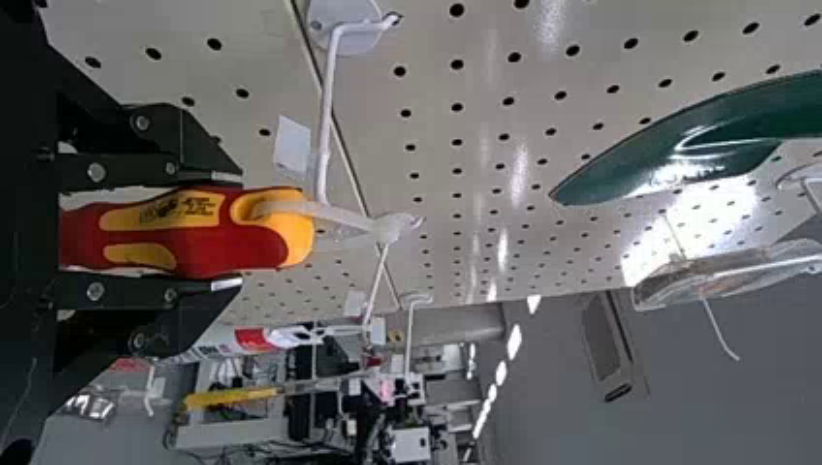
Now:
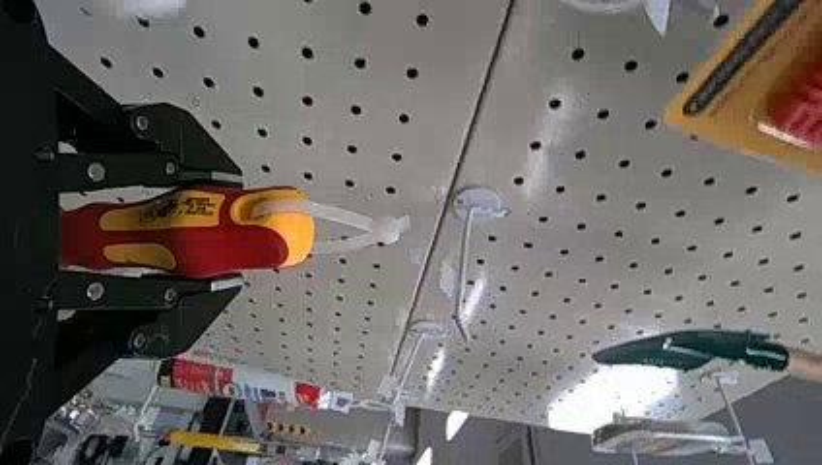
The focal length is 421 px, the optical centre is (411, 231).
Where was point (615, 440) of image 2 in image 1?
[660, 295]
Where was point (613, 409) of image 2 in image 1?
[671, 252]
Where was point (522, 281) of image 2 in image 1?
[478, 124]
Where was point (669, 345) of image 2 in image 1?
[688, 145]
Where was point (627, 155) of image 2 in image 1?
out of view
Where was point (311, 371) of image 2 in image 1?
[308, 301]
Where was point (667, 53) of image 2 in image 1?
out of view
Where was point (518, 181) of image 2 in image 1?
out of view
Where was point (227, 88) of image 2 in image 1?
out of view
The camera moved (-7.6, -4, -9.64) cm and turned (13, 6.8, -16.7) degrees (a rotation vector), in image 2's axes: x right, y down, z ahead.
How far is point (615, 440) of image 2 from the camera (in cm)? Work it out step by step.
In image 1: (660, 295)
Lens distortion: small
Corrected for the turn = (660, 295) rotated by (-13, -6.8, 16.7) degrees = (571, 455)
Shift in x = 571 − 615 = -44 px
Pixels from centre = 571 − 411 = 160 px
Depth = (focal length × move right − pixels from centre × move ahead) ÷ shift = (421 × (-7.6) − 160 × (-9.64)) ÷ (-44) = (-3199.6 − (-1542.4)) ÷ (-44) = -1657.2 ÷ (-44) = 37.7 cm
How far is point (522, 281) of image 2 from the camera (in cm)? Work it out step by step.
In image 1: (478, 124)
Lens distortion: small
Corrected for the turn = (478, 124) rotated by (-13, -6.8, 16.7) degrees = (440, 237)
Shift in x = 440 − 522 = -82 px
Pixels from centre = 440 − 411 = 29 px
Depth = (focal length × move right − pixels from centre × move ahead) ÷ shift = (421 × (-7.6) − 29 × (-9.64)) ÷ (-82) = (-3199.6 − (-279.56)) ÷ (-82) = -2920.04 ÷ (-82) = 35.6 cm
